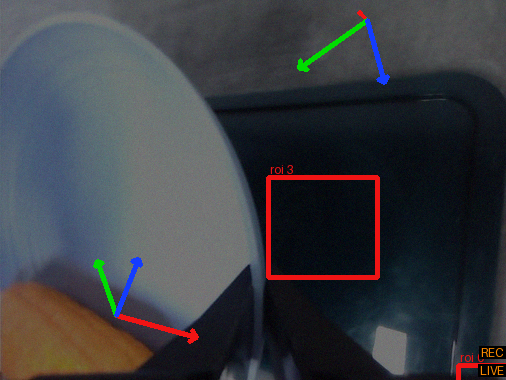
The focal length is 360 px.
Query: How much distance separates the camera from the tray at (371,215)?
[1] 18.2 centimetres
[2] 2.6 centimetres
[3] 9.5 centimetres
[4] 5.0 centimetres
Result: 1
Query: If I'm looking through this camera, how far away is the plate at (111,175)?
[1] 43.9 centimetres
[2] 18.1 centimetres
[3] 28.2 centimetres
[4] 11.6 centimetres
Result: 2
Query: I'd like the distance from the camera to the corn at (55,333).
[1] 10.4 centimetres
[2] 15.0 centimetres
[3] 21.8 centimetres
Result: 2
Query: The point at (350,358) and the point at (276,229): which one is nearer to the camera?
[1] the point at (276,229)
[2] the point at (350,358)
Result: 2
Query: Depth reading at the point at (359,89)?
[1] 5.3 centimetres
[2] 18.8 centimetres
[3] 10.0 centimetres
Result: 2
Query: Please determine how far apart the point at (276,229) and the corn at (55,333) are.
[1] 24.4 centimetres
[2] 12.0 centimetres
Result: 2
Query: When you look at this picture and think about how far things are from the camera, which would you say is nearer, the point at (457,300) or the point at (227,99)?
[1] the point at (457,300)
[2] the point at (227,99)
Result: 1
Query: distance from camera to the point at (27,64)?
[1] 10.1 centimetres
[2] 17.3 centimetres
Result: 2
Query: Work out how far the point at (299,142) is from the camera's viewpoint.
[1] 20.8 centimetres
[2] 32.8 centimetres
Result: 1
